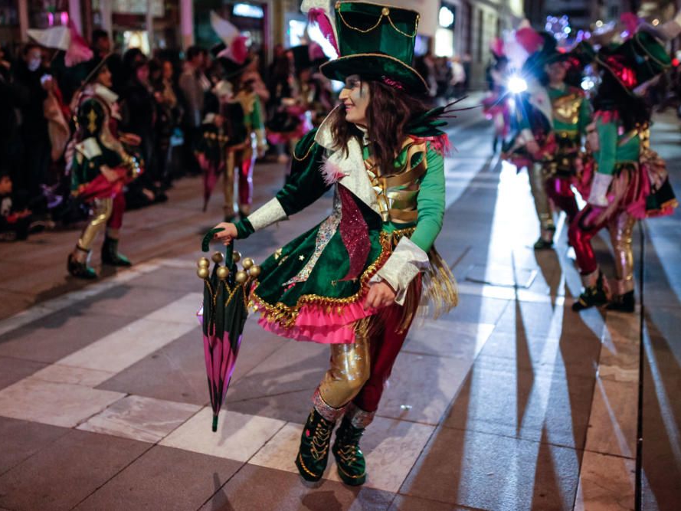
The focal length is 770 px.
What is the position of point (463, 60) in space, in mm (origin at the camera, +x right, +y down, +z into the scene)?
(5957, -9455, 37491)

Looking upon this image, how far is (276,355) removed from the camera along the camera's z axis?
5071 mm

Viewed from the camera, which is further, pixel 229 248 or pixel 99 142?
pixel 99 142

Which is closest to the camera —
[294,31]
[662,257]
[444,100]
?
[662,257]

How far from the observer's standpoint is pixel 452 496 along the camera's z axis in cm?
340

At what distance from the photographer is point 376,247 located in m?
3.24

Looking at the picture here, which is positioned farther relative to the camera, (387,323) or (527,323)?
(527,323)

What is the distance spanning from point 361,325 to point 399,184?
612 millimetres

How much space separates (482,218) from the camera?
9599 mm

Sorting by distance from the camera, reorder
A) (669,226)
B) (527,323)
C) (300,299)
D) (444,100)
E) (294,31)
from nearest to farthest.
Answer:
1. (300,299)
2. (527,323)
3. (669,226)
4. (294,31)
5. (444,100)

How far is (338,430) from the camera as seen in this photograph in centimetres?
356

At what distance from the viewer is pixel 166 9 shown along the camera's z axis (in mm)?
15044

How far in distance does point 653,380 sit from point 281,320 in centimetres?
265

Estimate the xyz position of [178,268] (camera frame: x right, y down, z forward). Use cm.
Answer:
(-152, 12, 724)

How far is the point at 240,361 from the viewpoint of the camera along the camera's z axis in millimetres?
4970

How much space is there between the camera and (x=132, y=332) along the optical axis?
5.53 meters

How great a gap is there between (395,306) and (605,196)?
3.03 metres

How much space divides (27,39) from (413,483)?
972 centimetres

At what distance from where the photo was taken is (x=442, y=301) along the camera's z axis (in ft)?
11.3

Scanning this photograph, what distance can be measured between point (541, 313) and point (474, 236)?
272 centimetres

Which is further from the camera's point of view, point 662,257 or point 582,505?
point 662,257

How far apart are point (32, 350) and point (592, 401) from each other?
3578 mm

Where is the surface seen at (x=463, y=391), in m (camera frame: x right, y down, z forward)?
(0.72, 0.80, 4.51)
